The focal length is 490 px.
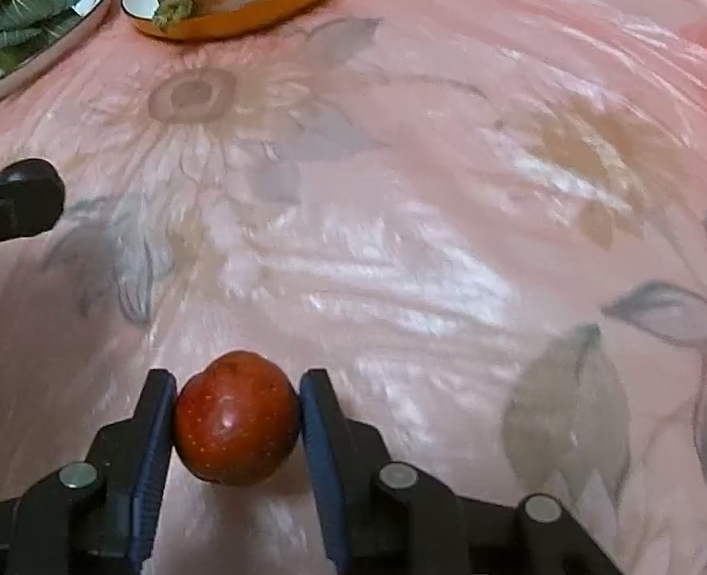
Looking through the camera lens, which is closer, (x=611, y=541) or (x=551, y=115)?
(x=611, y=541)

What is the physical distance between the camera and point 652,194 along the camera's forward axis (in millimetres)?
174

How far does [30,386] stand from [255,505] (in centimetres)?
10.2

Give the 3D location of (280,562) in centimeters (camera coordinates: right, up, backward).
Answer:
(-1.7, -8.0, -12.5)

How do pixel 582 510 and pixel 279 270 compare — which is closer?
pixel 582 510

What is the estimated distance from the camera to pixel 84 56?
271mm

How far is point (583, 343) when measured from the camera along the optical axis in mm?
148

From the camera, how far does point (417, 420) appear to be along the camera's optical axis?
0.467ft

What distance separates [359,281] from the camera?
0.547 ft

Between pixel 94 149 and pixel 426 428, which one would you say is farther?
pixel 94 149

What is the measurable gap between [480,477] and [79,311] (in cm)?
15.8

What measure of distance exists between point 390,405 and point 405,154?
0.10 meters

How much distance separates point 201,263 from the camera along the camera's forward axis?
177 mm

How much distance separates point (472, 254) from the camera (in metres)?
0.17

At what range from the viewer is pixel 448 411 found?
14.3 centimetres

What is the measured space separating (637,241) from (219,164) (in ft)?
0.58

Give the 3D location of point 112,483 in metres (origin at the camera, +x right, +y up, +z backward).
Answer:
(-0.040, -0.035, -0.073)

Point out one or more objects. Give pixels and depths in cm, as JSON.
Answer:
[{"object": "red fruit", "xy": [237, 418], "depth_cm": 9.9}]
